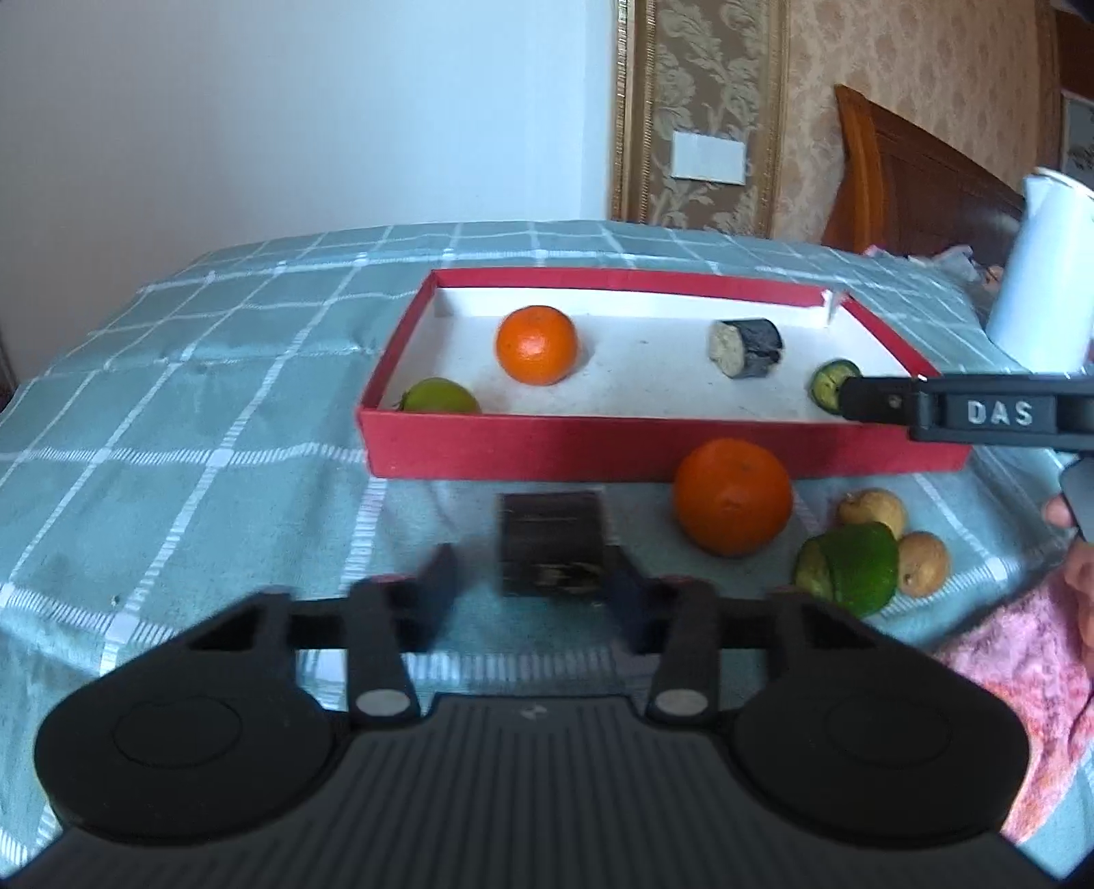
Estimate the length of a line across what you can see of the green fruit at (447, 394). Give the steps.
True span ≈ 2.9 cm
Endpoints: (403, 394), (473, 395)
Span in the image = sqrt((473 - 403)^2 + (395 - 394)^2) = 70 px
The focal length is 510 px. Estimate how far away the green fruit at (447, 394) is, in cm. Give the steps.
Depth = focal length * true span / span in the image = 510 * 2.9 / 70 = 21.1 cm
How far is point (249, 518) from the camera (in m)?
0.18
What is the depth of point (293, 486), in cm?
20.1
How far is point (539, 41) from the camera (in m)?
0.69
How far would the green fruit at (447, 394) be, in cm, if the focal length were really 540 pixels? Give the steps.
Depth = focal length * true span / span in the image = 540 * 2.9 / 70 = 22.4 cm
